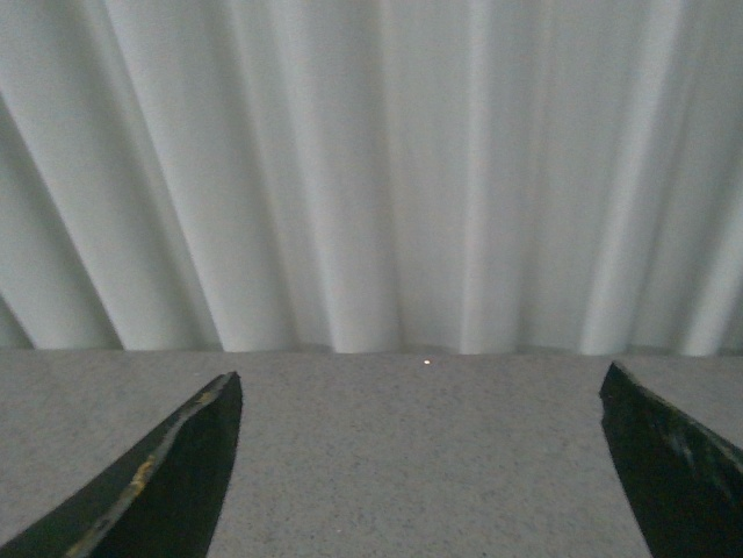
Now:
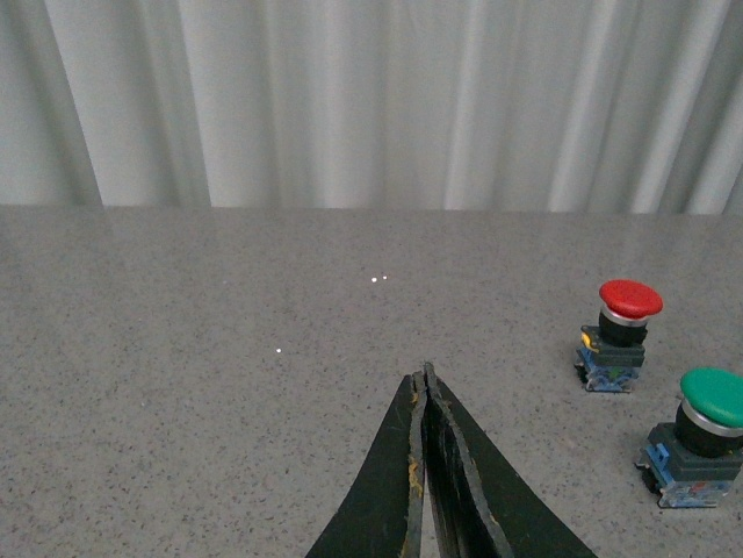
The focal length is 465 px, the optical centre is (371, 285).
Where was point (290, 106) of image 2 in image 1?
[290, 260]
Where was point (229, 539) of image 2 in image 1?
out of view
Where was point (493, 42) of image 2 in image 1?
[501, 195]
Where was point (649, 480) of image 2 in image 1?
out of view
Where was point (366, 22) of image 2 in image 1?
[358, 183]
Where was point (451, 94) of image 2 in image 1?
[458, 247]
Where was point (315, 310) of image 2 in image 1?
[295, 543]
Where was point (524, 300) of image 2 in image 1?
[531, 533]
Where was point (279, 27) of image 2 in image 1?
[270, 189]
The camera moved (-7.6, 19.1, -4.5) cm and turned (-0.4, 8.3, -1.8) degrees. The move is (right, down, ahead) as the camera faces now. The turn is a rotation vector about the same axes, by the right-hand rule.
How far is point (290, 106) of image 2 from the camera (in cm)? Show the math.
Same point in image 1: (290, 260)
Lens distortion: small
With the camera's turn undone = (290, 260) rotated by (0.4, -8.3, 1.8) degrees = (219, 252)
Parallax in y = 252 − 106 = 146 px
Pixels from centre = 252 − 285 = -33 px
Depth = (focal length × move down − pixels from centre × move ahead) ÷ parallax = (465 × 19.1 − (-33) × (-4.5)) ÷ 146 = (8881.5 − 148.5) ÷ 146 = 8733 ÷ 146 = 59.8 cm
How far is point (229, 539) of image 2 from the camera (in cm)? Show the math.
Same point in image 1: out of view, so can't triangulate
Estimated depth ≈ 23.8 cm
